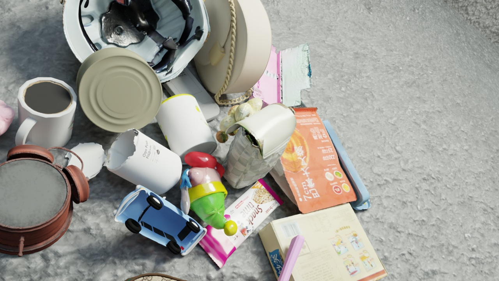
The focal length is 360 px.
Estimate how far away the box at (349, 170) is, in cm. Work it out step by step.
Endpoints: (327, 120), (358, 210)
Actual span ~ 21.7 cm
Span in pixels = sqrt((358 - 327)**2 + (210 - 120)**2) = 95 px
Distance = focal length * actual span / span in pixels = 360 * 21.7 / 95 = 82.2 cm
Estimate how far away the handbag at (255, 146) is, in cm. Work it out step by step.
Endpoints: (224, 167), (296, 119)
Actual span ~ 15.7 cm
Span in pixels = sqrt((296 - 224)**2 + (167 - 119)**2) = 87 px
Distance = focal length * actual span / span in pixels = 360 * 15.7 / 87 = 65.0 cm
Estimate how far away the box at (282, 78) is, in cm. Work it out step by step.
Endpoints: (290, 47), (290, 106)
Actual span ~ 14.8 cm
Span in pixels = 106 - 47 = 59 px
Distance = focal length * actual span / span in pixels = 360 * 14.8 / 59 = 90.3 cm
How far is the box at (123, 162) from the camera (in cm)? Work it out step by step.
Endpoints: (72, 148), (181, 173)
Actual span ~ 18.0 cm
Span in pixels = sqrt((181 - 72)**2 + (173 - 148)**2) = 112 px
Distance = focal length * actual span / span in pixels = 360 * 18.0 / 112 = 57.9 cm
